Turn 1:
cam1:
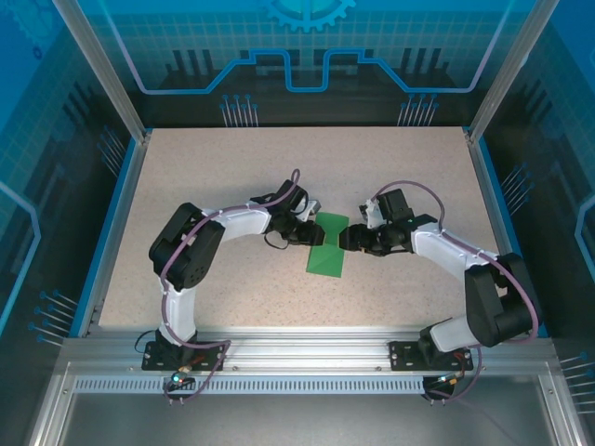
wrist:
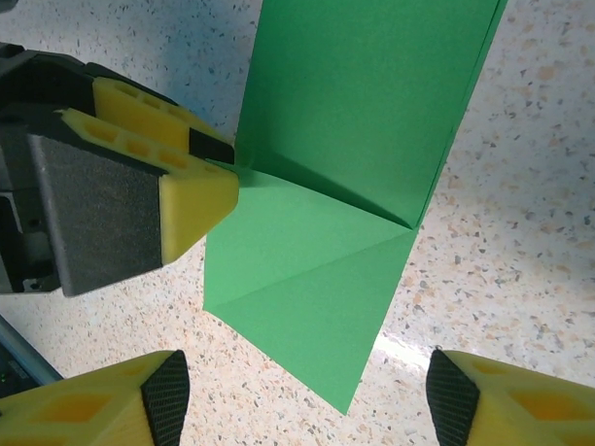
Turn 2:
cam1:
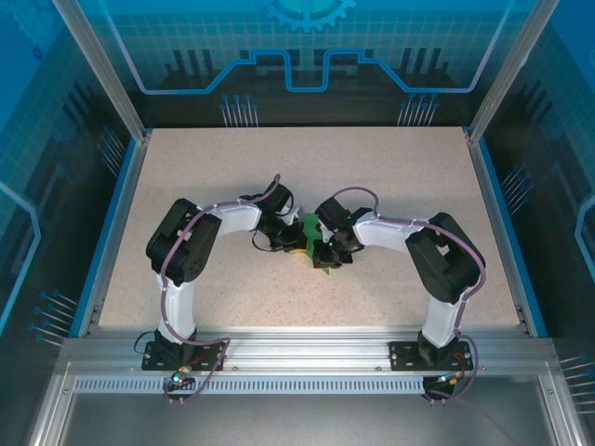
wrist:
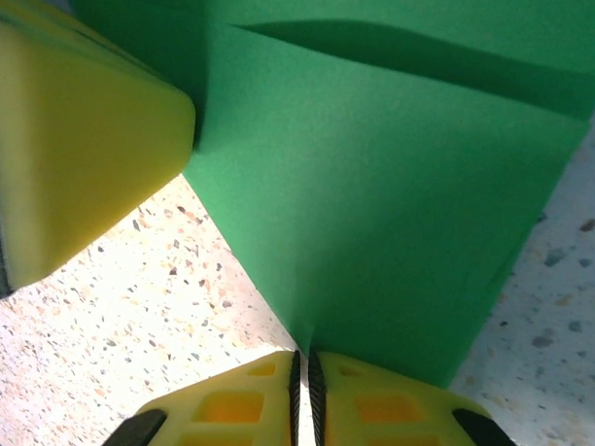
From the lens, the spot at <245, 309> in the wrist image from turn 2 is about 9.4 centimeters away.
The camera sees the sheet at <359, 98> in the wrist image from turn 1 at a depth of 14.7 centimeters.
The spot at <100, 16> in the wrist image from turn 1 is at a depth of 25.2 centimeters.
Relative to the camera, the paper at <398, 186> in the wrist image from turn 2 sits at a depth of 6.7 centimeters.
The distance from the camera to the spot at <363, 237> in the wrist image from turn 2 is 7.3 centimeters.
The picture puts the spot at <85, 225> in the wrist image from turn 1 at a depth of 11.8 centimeters.
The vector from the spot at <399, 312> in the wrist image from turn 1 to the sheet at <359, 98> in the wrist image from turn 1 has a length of 8.5 centimeters.
